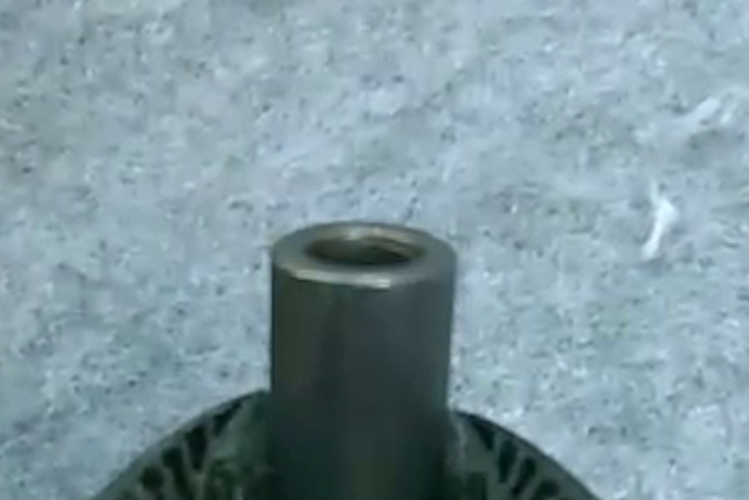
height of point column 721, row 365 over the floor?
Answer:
0 millimeters
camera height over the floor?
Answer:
183 millimeters
